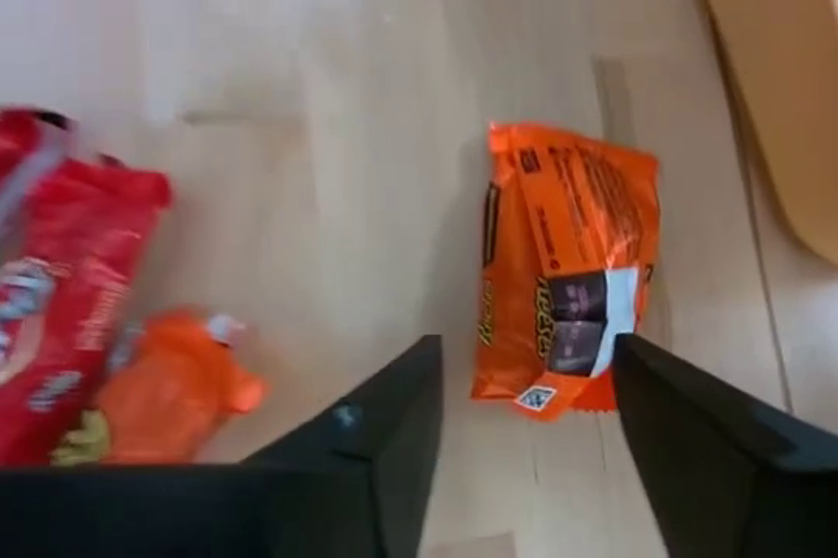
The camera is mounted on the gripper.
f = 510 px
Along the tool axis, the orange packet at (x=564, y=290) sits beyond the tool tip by 21 mm.
